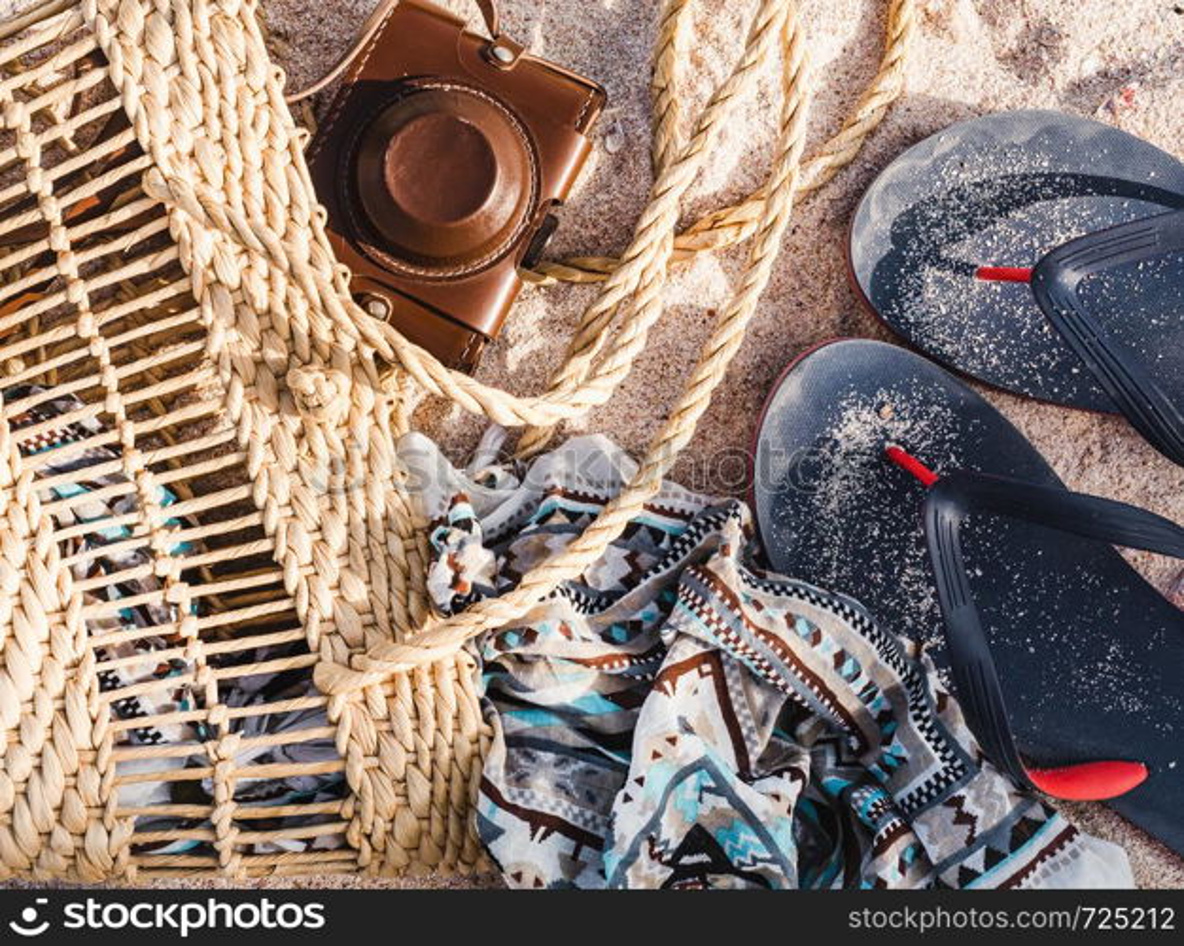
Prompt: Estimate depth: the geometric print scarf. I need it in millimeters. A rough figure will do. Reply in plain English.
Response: Depth: 583 mm.

